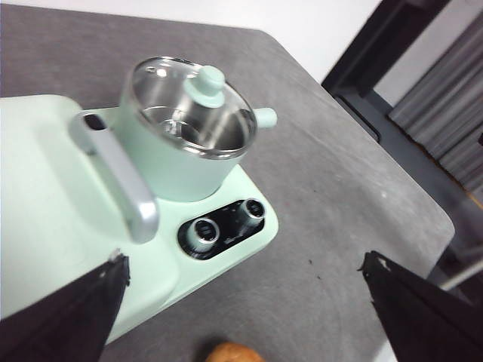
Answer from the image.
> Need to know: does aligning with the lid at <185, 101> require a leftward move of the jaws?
Yep
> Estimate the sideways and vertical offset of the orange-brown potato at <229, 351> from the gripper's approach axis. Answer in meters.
0.020 meters left and 0.224 meters down
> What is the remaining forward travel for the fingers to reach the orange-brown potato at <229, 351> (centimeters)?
17.2 centimeters
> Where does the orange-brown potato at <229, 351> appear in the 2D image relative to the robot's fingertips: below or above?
Below
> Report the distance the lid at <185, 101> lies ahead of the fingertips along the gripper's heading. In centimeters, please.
28.9 centimeters
